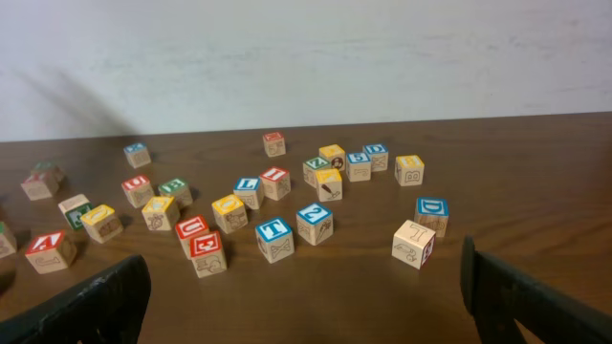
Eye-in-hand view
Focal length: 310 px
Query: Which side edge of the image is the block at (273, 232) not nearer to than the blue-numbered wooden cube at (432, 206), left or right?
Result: right
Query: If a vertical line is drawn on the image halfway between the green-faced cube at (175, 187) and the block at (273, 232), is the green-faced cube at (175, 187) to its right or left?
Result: left
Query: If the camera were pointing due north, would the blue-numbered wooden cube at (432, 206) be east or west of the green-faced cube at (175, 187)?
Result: east
